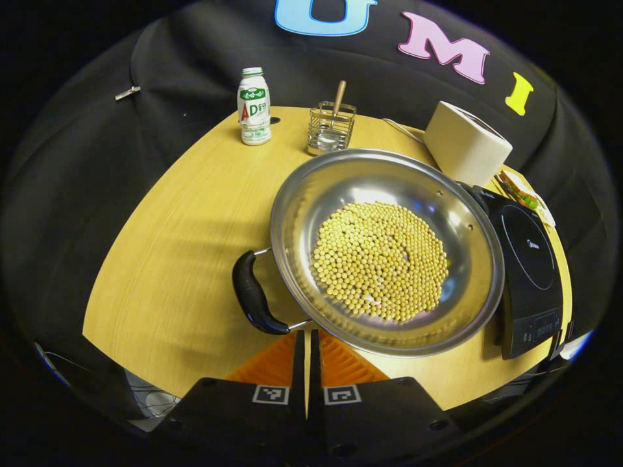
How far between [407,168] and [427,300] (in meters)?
0.19

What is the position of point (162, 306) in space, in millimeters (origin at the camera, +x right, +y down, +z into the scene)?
(-174, 95, 184)

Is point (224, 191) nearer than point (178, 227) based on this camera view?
No

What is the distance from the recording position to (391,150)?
0.44 m

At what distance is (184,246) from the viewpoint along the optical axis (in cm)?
23.7

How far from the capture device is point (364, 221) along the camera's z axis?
253 mm

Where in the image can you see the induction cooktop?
(528, 279)

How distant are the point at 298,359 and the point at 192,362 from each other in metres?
0.15

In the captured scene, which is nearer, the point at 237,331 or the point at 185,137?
the point at 237,331

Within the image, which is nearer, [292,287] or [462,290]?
[292,287]

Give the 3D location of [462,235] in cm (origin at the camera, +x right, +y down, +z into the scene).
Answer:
(20.7, 0.1, 23.4)

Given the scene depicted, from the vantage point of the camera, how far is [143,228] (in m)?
0.24

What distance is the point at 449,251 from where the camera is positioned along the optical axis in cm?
23.6

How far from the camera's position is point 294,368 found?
86mm

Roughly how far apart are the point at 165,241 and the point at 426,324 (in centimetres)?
33.7

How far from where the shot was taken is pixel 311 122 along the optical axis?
322mm

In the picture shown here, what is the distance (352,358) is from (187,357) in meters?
0.18

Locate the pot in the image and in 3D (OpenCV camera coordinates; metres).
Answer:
(387, 249), at (0.089, 0.021, 0.235)

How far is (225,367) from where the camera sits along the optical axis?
6.16 inches

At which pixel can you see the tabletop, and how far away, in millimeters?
(183, 259), 226 millimeters
